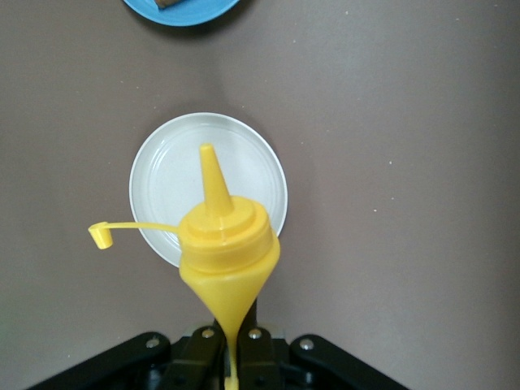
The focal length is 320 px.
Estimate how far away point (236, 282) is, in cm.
12.1
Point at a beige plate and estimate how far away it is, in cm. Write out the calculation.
Location: (163, 191)
Edges: (133, 164), (284, 176)
Size in the image = √((284 − 133)² + (176 − 164)²) = 151 px
Physical size ≈ 18.6 cm
Depth = focal length × physical size ÷ size in the image = 320 × 18.6 ÷ 151 = 39.4 cm
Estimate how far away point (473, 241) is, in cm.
36.6
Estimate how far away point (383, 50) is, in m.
0.343
